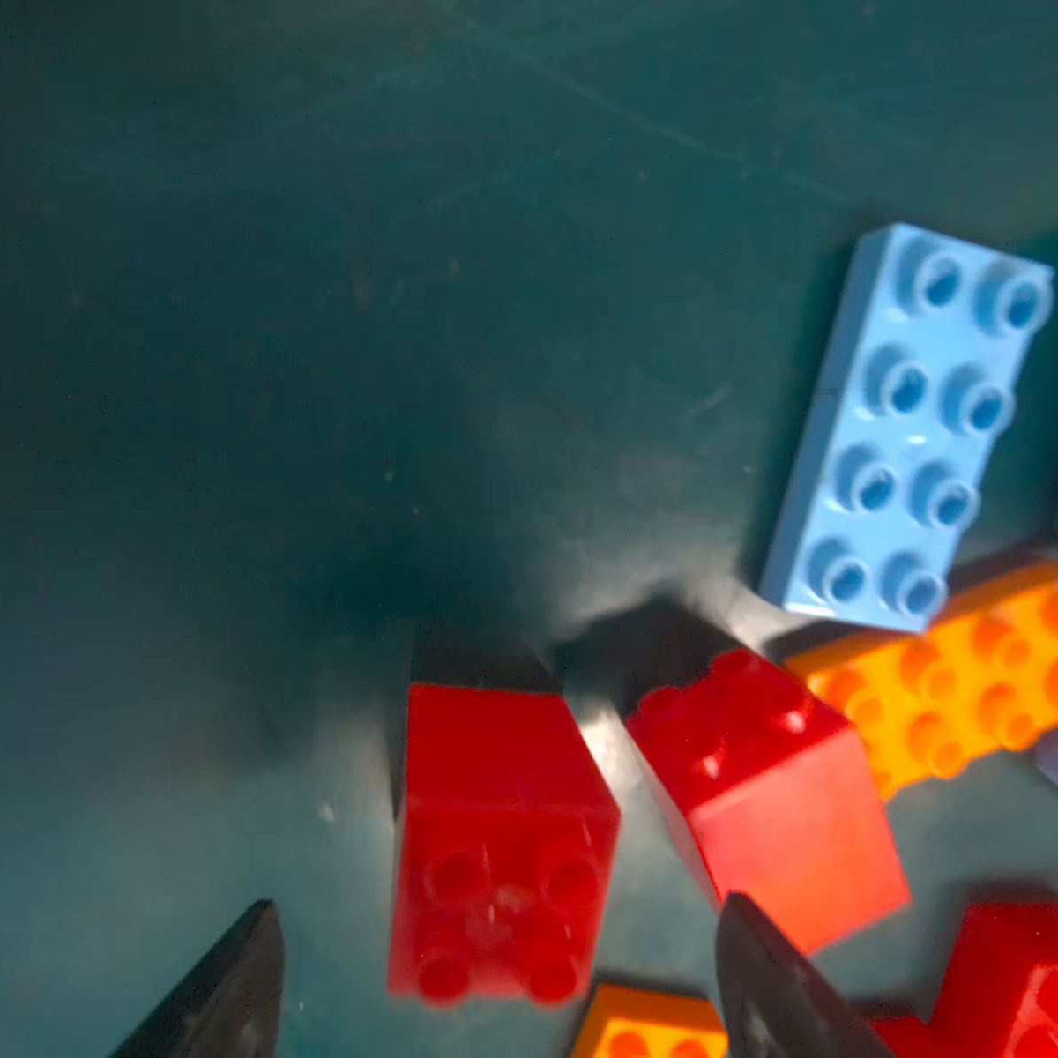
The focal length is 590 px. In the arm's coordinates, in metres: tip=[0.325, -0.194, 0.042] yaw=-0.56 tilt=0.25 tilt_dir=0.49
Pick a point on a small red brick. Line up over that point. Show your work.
Small red brick: pixel (501, 823)
Going straight down, the gripper lands at: (500, 898)
Offset right in the picture: about -0.001 m
Offset up in the picture: about 0.016 m
Picture right, in the arm's axes = (cos(yaw), sin(yaw)) = (cos(-0.56), sin(-0.56)) = (0.847, -0.531)
Picture up, in the arm's axes = (-sin(yaw), cos(yaw)) = (0.531, 0.847)
Move = offset right * picture right + offset up * picture up = -0.001 * (0.847, -0.531) + 0.016 * (0.531, 0.847) = (0.008, 0.014) m
Target = tip + move = (0.325, -0.194) + (0.008, 0.014) = (0.333, -0.180) m
Distance to move = sqrt(0.008^2 + 0.014^2) = 0.016 m
Already lined up (within 0.02 m)? 0.016 < 0.02, so yes
